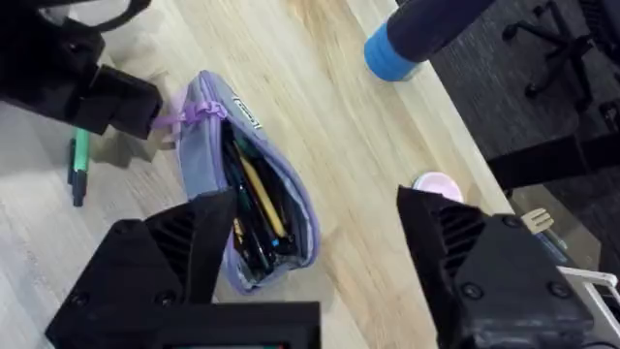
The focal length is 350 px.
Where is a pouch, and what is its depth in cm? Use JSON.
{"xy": [247, 207], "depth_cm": 35.4}
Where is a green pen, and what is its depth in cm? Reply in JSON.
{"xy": [80, 165], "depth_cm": 33.0}
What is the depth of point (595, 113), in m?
2.174
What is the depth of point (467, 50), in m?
1.858
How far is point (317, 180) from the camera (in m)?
0.431
